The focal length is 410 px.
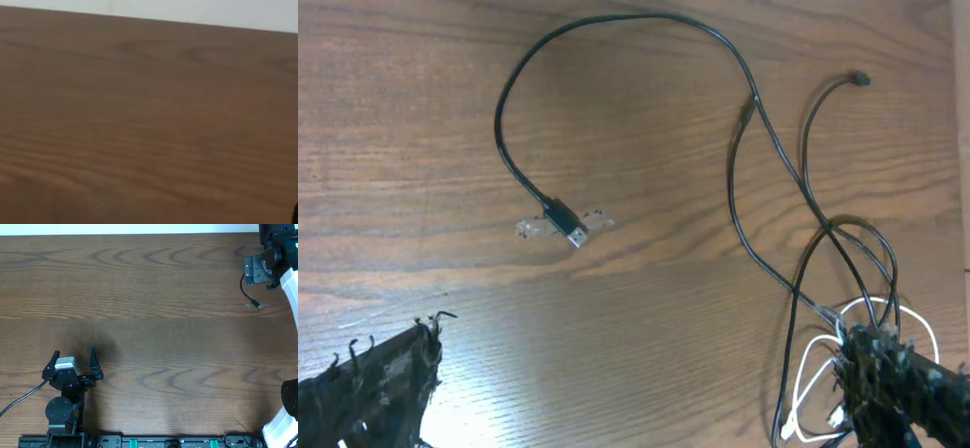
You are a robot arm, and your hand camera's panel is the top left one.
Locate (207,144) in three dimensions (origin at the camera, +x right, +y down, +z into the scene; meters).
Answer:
(0.053, 0.029, 0.392)

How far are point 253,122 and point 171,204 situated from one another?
14.6 centimetres

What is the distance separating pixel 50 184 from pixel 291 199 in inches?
7.62

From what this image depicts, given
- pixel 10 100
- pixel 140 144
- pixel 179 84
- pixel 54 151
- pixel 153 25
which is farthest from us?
pixel 153 25

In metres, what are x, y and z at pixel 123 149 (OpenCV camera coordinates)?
(-0.024, 0.033, 0.372)

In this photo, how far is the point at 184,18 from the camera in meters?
0.61

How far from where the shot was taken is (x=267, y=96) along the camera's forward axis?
0.47 meters

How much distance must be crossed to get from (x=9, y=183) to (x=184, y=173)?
145 millimetres

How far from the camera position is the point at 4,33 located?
0.53m

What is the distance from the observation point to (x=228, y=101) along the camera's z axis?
455 mm

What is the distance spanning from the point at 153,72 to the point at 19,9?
0.26m

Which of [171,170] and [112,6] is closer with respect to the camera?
[171,170]

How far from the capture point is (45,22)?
1.876ft

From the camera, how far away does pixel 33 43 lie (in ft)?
1.69

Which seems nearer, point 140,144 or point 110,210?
point 110,210

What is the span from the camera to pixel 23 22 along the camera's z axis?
1.852 ft

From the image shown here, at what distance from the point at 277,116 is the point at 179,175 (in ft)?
0.48

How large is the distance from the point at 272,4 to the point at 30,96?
1.238ft

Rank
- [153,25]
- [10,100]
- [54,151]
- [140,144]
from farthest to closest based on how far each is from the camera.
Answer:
[153,25] → [10,100] → [140,144] → [54,151]

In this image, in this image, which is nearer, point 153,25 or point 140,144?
point 140,144

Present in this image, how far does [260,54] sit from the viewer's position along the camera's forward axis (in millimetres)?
555

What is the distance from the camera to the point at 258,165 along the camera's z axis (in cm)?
37.6

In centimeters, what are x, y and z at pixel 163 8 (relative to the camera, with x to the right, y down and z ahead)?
(2.1, -15.5, 60.3)
